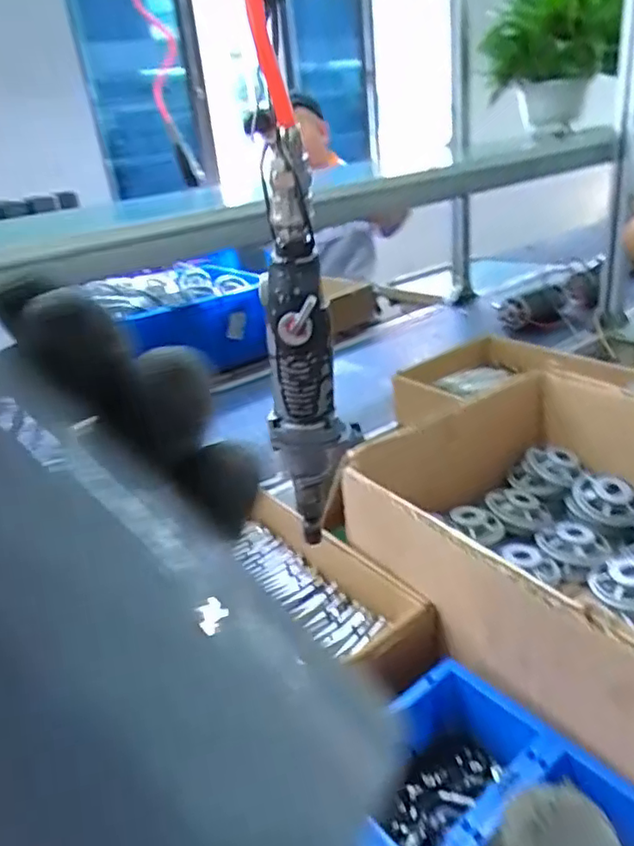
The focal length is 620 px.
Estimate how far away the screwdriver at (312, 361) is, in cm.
36.9
